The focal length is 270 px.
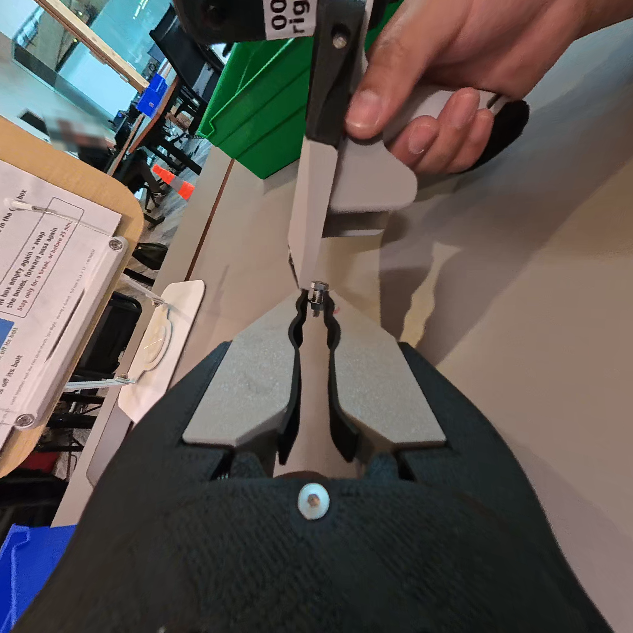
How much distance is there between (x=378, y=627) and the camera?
37mm

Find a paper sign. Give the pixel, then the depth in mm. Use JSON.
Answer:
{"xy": [51, 290], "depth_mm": 274}

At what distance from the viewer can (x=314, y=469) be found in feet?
0.623

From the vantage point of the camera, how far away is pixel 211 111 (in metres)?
0.364

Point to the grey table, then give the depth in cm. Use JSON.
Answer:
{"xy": [513, 343], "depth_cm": 14.4}

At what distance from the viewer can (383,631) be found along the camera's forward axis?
37 millimetres

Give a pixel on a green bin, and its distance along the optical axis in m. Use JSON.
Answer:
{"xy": [260, 103], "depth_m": 0.295}

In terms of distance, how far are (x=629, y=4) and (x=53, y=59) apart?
7859mm

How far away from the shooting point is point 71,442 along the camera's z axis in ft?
8.072

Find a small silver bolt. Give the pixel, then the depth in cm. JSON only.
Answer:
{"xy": [317, 296], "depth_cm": 14.1}

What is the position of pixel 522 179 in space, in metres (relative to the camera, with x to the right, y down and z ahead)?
(0.133, -0.088, 0.171)

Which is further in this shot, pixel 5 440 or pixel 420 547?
pixel 5 440

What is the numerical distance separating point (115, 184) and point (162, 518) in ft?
1.269

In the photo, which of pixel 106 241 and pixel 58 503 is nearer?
pixel 106 241

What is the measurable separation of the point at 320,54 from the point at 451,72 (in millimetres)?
83

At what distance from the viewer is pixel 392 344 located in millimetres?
95

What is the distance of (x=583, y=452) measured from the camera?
11.5 cm

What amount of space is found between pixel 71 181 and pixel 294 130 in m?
0.255

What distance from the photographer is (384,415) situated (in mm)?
70

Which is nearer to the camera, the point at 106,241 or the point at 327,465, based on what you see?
the point at 327,465

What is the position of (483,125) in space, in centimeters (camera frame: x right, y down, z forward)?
(8.9, -10.2, 14.1)
